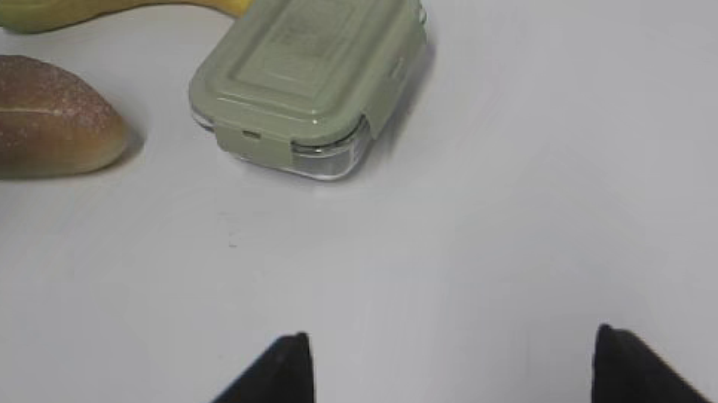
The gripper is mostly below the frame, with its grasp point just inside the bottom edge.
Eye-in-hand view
How far must the arm move sideways so the gripper is aligned with the lunch box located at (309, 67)? Reply in plain English.
=> From here, 72 mm to the left.
How far in front of the end effector tip, along its axis, is the bread? Reply in plain English.
=> Something like 296 mm.
Which way to the bread from the tool tip, left or right? Reply in plain English.
=> Left for the bread.
